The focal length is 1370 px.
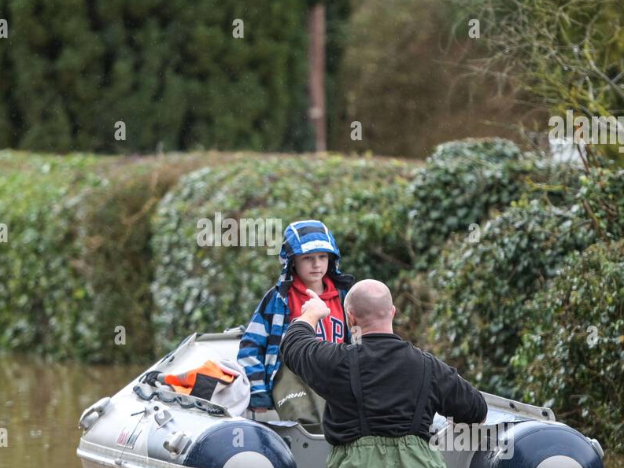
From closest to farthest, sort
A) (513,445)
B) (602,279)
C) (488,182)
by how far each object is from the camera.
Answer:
(513,445), (602,279), (488,182)

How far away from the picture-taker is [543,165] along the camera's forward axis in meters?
13.1

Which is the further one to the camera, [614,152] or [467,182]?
[614,152]

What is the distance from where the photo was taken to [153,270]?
17862 millimetres

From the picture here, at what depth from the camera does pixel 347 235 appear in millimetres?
14506

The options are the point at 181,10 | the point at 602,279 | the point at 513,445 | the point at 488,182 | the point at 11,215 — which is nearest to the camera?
the point at 513,445

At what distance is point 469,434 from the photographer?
7777mm

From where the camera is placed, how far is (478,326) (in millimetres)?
12014

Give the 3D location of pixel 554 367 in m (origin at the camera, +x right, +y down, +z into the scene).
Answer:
(1.93, 1.07, 11.02)

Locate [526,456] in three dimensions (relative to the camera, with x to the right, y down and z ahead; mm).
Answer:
(1143, 1187, 7351)

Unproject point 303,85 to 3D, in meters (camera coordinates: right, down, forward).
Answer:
(-0.18, -3.03, 28.04)

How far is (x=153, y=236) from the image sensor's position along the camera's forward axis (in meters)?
17.4

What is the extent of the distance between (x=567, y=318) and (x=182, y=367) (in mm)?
3570

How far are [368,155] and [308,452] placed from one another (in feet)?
32.1

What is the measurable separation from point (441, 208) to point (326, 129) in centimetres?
1654

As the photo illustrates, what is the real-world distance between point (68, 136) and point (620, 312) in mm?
17314

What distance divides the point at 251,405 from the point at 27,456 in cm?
376

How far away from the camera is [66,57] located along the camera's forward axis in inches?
1023

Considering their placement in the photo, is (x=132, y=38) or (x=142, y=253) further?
(x=132, y=38)

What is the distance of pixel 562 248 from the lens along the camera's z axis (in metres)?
11.6

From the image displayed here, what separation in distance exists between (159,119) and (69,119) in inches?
70.2

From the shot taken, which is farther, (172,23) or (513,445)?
(172,23)

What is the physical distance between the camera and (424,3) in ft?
95.1
